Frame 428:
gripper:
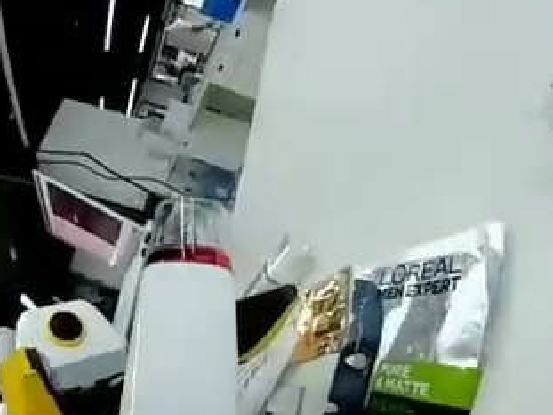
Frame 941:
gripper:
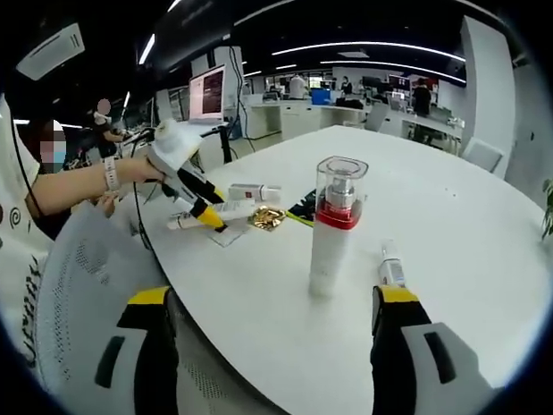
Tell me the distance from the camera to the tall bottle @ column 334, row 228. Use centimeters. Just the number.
15.3
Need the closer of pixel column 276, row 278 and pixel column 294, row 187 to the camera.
pixel column 276, row 278
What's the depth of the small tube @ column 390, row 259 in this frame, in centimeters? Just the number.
21.6
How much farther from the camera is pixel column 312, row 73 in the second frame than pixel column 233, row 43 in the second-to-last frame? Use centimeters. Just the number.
191.6
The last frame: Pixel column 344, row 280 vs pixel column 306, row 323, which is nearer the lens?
pixel column 306, row 323
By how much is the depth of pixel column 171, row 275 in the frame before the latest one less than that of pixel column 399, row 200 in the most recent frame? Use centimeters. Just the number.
25.0
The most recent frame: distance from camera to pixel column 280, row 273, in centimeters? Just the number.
25.7
